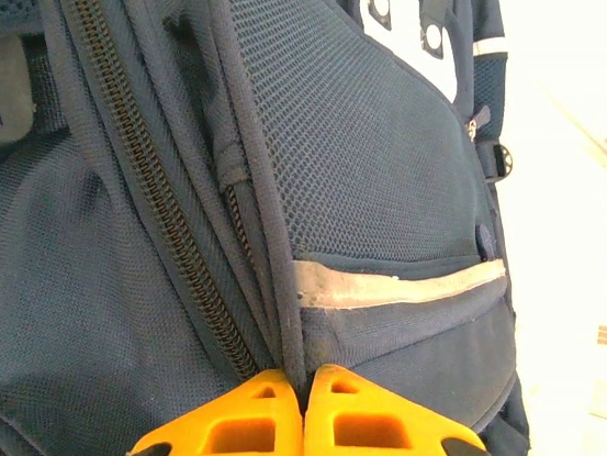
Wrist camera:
Question: Report the depth difference of the spot at [514, 188] with respect to the spot at [360, 403]. I need it in mm.
Answer: approx. 396mm

Question: Estimate depth: the spot at [413, 413]. I need it in mm.
Answer: approx. 70mm

Question: the depth at the spot at [602, 203] in mm?
Answer: approx. 612mm

Question: Measure the straight-line distance from the spot at [413, 413] to the spot at [602, 203]. I need it in mm.
Answer: approx. 683mm

Question: Estimate how far from the lens the spot at [76, 363] is. I need it in mm.
Answer: approx. 116mm

Question: Is the spot at [221, 86] further back in the scene than the spot at [541, 446]? True or false?
Answer: false

